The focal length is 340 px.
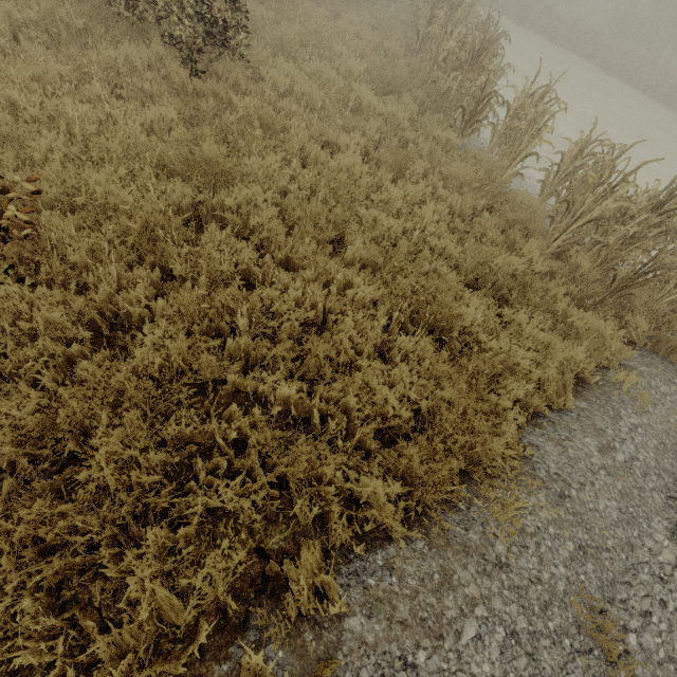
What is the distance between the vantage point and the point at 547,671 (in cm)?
224

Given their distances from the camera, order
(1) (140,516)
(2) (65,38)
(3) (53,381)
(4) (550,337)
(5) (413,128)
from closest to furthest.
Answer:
1. (1) (140,516)
2. (3) (53,381)
3. (4) (550,337)
4. (2) (65,38)
5. (5) (413,128)

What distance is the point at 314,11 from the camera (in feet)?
32.8

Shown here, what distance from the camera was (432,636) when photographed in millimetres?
2170

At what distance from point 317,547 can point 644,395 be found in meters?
4.28

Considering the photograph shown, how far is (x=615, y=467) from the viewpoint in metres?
3.42

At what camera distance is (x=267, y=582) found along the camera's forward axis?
2.43m

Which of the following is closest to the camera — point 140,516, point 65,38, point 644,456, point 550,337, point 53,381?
point 140,516

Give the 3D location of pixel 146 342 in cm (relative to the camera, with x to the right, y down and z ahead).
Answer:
(-158, 3, 279)

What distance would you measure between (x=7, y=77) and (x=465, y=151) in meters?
7.89

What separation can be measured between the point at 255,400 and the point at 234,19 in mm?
6526

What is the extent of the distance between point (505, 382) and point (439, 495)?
1778 millimetres

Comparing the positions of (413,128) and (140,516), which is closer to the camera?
(140,516)

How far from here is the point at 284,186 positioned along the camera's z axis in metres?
4.89

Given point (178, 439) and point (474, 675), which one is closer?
point (474, 675)

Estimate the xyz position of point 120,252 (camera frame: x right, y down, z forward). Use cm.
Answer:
(-216, -85, 335)

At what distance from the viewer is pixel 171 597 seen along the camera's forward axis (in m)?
2.07

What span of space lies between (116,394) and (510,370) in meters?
4.12

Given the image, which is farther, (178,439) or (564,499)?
(564,499)

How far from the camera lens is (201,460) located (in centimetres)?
257

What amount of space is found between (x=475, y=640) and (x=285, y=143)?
634 centimetres

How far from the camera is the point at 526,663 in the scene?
7.30 feet

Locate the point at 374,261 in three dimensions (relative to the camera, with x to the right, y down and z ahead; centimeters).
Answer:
(48, -100, 443)
